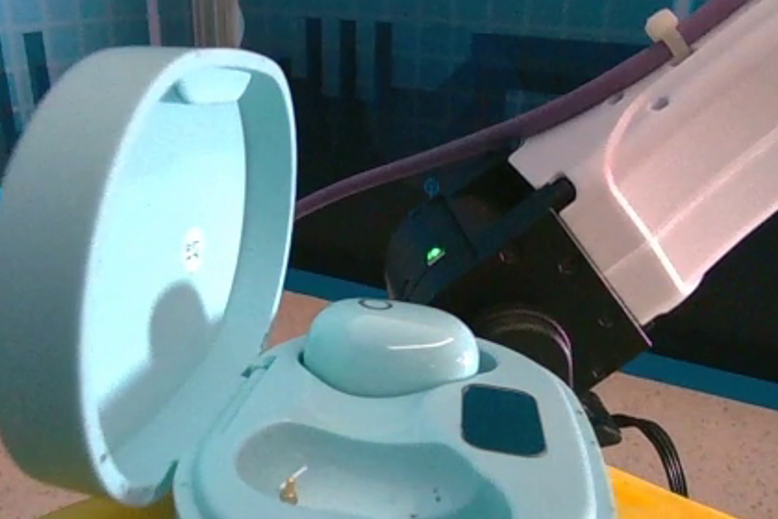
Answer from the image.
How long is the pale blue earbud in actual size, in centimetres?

About 2.2 centimetres

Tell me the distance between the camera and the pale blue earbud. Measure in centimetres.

About 8.7 centimetres

